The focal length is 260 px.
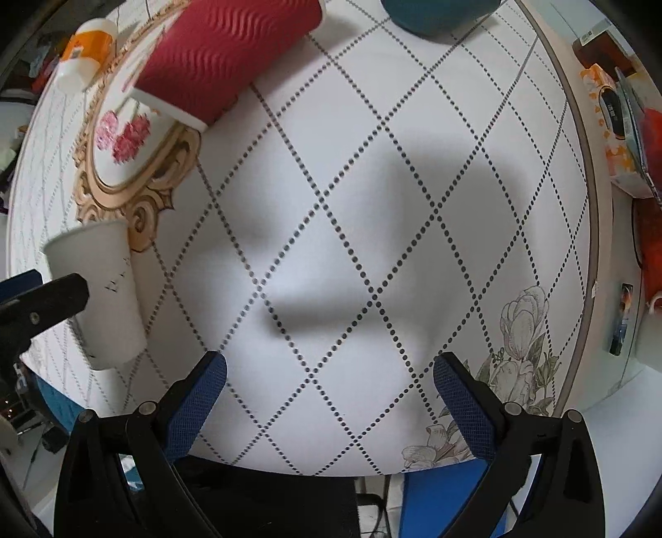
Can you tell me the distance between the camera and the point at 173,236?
0.138m

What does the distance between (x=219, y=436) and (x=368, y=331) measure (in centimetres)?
13.9

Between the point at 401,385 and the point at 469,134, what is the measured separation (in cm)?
16.5

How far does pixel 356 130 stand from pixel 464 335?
0.450 feet

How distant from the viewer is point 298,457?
0.499ft

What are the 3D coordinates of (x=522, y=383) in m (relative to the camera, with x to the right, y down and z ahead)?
(0.149, 0.076, 0.142)

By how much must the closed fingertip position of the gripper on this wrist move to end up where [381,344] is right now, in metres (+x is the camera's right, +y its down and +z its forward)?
(0.028, -0.002, 0.010)

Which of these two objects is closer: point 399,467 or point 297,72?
point 297,72

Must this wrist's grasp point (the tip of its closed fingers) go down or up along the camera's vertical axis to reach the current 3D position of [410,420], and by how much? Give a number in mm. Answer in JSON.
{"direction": "down", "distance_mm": 52}

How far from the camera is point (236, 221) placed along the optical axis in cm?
13.5

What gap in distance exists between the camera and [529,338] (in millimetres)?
136

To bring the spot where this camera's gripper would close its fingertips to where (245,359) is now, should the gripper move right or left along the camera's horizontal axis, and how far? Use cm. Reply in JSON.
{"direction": "left", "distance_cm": 5.3}

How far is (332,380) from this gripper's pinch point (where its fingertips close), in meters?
0.025

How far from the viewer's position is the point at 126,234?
14.1cm

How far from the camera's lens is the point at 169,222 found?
0.451 ft

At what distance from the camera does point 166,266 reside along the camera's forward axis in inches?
5.55

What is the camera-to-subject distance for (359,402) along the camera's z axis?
144mm

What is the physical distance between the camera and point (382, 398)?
0.469ft

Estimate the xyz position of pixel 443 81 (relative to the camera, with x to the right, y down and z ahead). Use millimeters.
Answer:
(77, -138, 116)

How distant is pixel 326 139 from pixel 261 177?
0.043 meters

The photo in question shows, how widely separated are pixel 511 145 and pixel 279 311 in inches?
7.43

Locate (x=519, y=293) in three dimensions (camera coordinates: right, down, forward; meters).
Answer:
(0.123, 0.006, 0.132)

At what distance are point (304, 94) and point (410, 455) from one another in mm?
255
